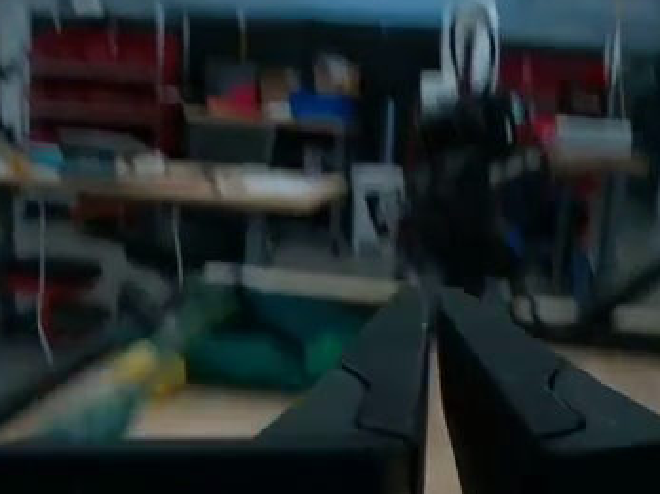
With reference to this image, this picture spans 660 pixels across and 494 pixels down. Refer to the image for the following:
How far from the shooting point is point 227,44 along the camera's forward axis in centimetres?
536.0

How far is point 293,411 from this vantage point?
6.6 cm

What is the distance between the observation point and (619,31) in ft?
14.226

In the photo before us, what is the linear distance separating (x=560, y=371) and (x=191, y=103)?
575.0cm

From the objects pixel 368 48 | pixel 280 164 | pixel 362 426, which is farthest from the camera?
pixel 368 48

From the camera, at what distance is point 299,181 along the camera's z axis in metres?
2.973

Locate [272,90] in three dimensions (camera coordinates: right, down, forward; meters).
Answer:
(-0.493, -1.380, 5.398)

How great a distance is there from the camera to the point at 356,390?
6.9 centimetres

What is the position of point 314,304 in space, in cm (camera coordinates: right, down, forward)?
(-1.6, 6.5, 70.1)

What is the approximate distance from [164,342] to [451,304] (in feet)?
1.907

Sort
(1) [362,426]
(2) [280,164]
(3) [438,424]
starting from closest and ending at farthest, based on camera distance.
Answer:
(1) [362,426]
(3) [438,424]
(2) [280,164]

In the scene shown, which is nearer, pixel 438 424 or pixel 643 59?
pixel 438 424

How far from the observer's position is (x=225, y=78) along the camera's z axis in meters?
5.430

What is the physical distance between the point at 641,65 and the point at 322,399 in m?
5.096

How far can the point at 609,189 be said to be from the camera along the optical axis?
9.032ft

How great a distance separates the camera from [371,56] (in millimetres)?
5164

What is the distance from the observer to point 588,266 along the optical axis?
3353mm

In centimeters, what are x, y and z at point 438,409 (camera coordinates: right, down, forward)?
(10.1, 15.0, 57.1)

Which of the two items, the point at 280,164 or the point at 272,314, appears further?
the point at 280,164

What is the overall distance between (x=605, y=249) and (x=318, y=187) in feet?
4.683

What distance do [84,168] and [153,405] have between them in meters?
2.260

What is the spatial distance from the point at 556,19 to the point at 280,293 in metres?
4.471

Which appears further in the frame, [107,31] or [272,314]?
[107,31]
